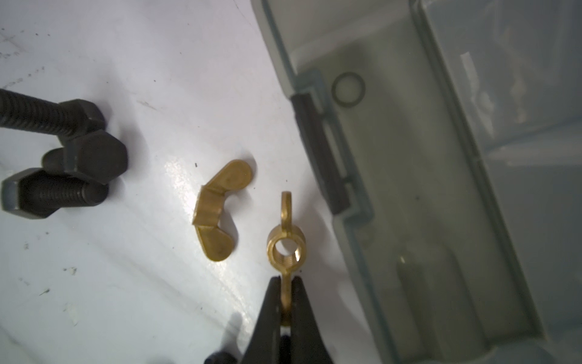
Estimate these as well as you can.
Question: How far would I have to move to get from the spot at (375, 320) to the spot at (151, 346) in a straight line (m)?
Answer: 0.121

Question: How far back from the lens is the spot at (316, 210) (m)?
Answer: 0.099

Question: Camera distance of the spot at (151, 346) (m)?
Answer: 0.114

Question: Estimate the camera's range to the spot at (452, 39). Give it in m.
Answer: 0.086

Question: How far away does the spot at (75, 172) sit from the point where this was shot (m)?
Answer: 0.095

